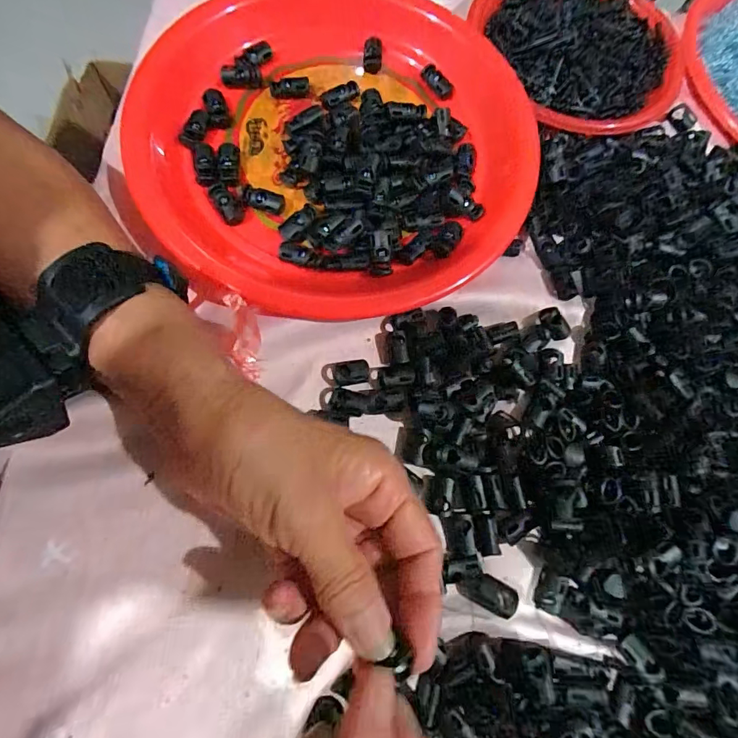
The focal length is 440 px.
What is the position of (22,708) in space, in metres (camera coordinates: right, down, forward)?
(-0.154, 0.148, 0.220)

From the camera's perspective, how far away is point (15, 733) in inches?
8.59

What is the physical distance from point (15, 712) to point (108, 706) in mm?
39

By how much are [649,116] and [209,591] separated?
41.3 centimetres

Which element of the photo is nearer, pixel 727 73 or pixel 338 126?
pixel 338 126

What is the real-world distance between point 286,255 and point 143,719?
23.8 centimetres

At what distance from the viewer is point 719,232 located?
25.0 cm

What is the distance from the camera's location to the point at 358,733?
0.471 ft

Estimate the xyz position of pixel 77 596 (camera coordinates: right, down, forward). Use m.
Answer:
(-0.139, 0.105, 0.229)

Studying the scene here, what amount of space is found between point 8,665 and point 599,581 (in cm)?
28.2

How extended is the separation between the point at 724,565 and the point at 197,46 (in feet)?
1.423

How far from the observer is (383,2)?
0.298m

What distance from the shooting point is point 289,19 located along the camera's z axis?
0.295 m

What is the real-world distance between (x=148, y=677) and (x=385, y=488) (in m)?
0.143

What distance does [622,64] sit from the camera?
0.297 metres

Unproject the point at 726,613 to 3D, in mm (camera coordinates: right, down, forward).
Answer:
(170, 113, 225)

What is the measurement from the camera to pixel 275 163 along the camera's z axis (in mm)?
282

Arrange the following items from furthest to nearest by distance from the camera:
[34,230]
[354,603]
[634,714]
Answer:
[634,714], [34,230], [354,603]

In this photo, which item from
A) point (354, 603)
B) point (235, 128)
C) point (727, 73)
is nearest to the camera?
point (354, 603)

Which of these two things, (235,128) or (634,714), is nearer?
(634,714)

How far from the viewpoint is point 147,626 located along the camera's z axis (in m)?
0.227

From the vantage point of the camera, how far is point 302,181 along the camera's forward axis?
274 mm

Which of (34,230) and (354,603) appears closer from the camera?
(354,603)
